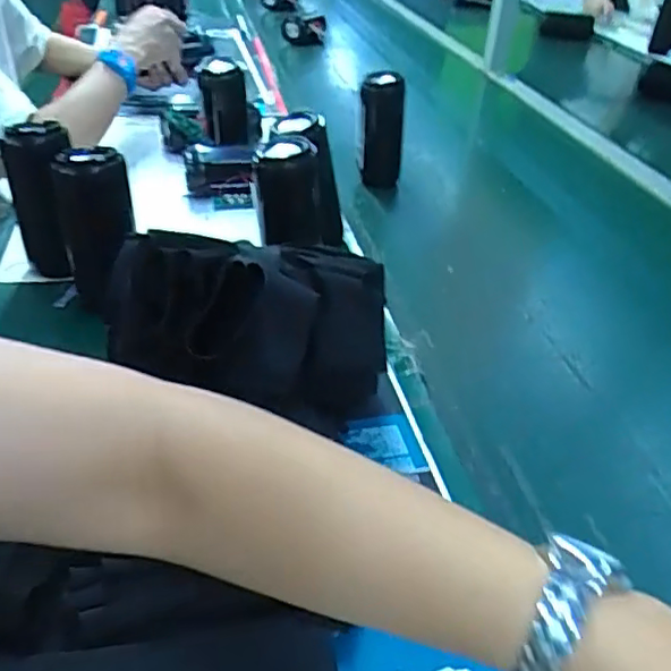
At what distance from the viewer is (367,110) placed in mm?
864

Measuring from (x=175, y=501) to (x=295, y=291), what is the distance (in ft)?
0.579

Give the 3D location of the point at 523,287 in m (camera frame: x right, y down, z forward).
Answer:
(0.267, -0.068, 0.946)

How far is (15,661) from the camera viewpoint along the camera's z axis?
0.329 meters

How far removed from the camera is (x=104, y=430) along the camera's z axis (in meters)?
0.247

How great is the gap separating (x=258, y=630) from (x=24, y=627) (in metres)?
0.119

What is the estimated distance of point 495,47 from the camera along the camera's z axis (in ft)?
4.482

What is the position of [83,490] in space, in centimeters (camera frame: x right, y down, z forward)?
(-9.3, 5.7, 24.7)

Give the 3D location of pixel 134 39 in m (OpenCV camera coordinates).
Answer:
(-0.273, -0.402, 0.903)

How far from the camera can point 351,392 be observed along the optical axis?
0.446 meters

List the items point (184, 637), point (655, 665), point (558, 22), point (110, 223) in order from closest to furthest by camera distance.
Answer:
point (655, 665)
point (184, 637)
point (110, 223)
point (558, 22)

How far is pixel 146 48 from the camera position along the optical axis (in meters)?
0.887

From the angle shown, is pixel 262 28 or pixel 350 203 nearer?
pixel 350 203

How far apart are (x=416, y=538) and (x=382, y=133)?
2.389ft

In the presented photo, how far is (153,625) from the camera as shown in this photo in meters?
0.349

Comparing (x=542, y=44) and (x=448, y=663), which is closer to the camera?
(x=448, y=663)

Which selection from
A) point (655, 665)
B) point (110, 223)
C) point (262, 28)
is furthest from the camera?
point (262, 28)

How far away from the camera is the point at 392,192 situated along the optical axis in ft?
2.932

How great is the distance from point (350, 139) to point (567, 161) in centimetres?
36.9

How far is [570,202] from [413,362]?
499 mm

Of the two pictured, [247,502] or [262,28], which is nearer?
[247,502]

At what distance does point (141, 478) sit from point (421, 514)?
10.8 cm

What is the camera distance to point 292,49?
1.432 m
